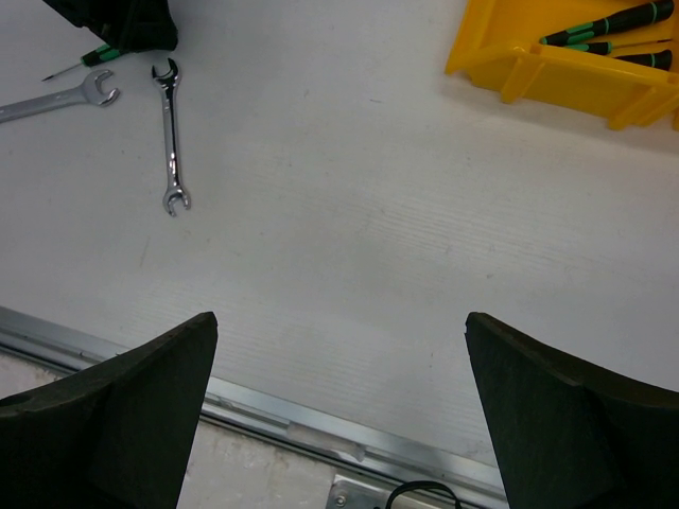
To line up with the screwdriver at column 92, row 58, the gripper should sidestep left.
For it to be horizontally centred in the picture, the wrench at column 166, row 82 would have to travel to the right.
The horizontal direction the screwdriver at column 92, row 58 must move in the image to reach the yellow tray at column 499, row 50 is right.
